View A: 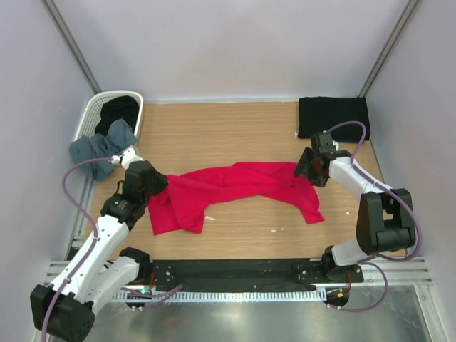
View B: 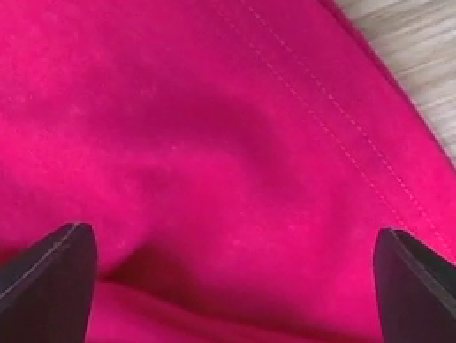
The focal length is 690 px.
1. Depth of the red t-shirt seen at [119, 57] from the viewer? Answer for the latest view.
Somewhere near 18.2 centimetres.
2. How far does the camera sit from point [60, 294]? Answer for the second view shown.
About 12.6 centimetres.
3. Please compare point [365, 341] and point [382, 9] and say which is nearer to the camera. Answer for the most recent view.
Point [382, 9], it seems.
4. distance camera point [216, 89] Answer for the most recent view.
Somewhere near 18.0 centimetres.
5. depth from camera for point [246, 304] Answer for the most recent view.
The camera is 20.9 centimetres from point [246, 304].
